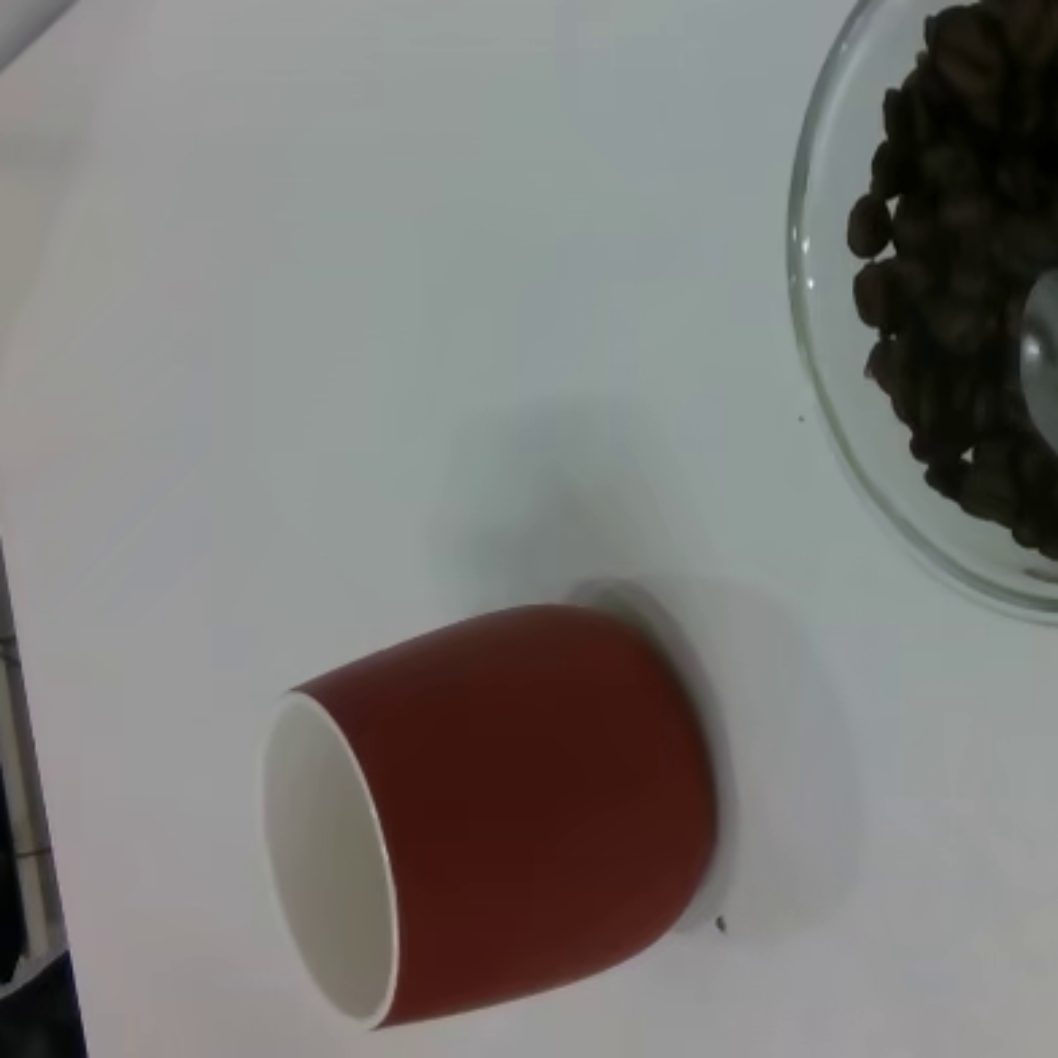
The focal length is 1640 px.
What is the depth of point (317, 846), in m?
0.407
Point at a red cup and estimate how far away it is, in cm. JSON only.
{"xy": [492, 800], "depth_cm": 36.5}
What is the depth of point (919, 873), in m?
0.354
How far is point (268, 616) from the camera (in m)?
0.630
